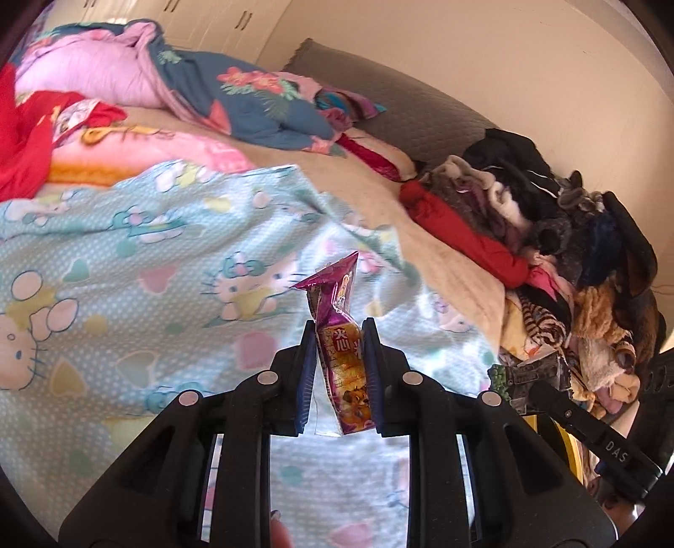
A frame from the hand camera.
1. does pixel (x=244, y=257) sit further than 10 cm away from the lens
yes
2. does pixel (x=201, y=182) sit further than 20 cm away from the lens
yes
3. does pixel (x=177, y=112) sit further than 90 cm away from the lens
no
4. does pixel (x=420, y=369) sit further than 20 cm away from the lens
yes
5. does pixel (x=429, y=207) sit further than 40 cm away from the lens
yes
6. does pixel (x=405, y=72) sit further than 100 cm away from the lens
yes
